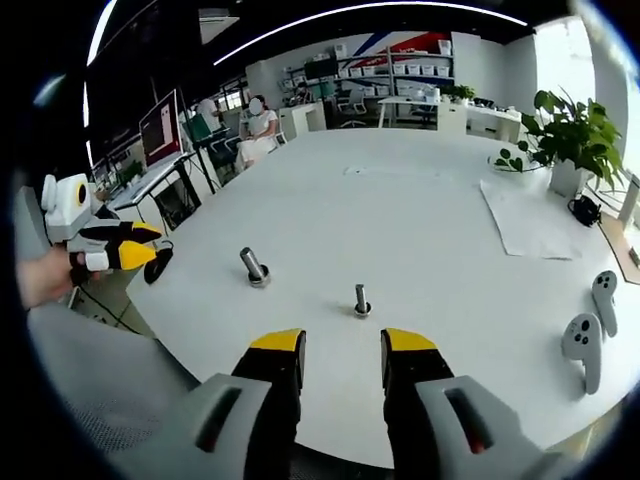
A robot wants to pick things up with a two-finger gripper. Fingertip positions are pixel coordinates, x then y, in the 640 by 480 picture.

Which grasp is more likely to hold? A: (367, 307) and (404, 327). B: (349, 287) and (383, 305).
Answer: B

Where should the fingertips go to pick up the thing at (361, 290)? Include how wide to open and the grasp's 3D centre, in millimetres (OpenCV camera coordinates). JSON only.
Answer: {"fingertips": [[352, 318], [369, 286]], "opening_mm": 48, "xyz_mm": [31, 73, 236]}

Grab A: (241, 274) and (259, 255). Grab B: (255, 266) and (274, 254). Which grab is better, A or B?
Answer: A

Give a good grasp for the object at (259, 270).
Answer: [[242, 273], [264, 259]]

